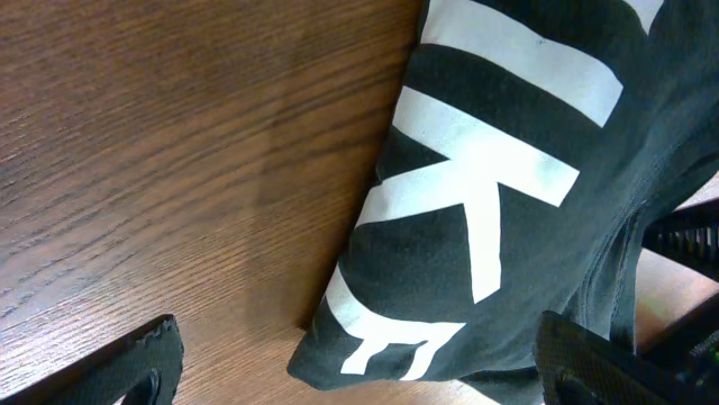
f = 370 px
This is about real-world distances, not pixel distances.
Query: Report the point-to-point distance between point 38,170 and point 483,199. Round it.
Result: 15 cm.
Query: Point 491,366 or point 483,199, farther from camera?
Result: Point 491,366.
Query: Check if point 228,324 is closer to camera than point 38,170.
Result: No.
Query: In this picture, how far from the camera is point 82,246? Round it.
Result: 13 cm.
